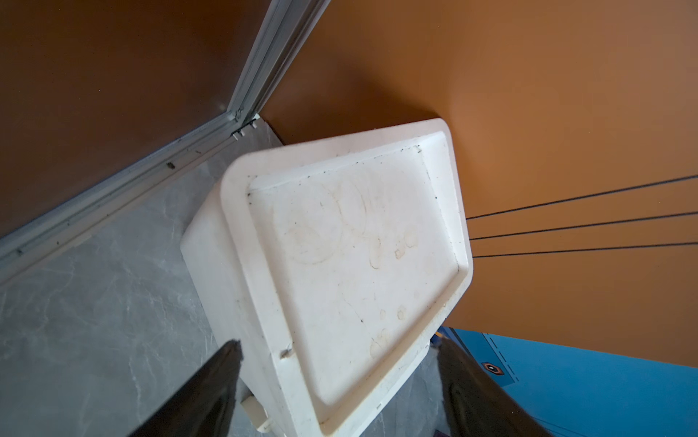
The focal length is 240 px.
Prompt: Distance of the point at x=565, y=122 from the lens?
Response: 23.3 cm

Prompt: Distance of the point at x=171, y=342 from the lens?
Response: 32.2 cm

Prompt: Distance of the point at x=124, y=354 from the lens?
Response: 29.5 cm

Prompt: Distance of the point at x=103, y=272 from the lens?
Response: 29.7 cm

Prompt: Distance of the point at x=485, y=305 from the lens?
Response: 45.6 cm

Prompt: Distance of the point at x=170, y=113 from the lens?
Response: 32.0 cm

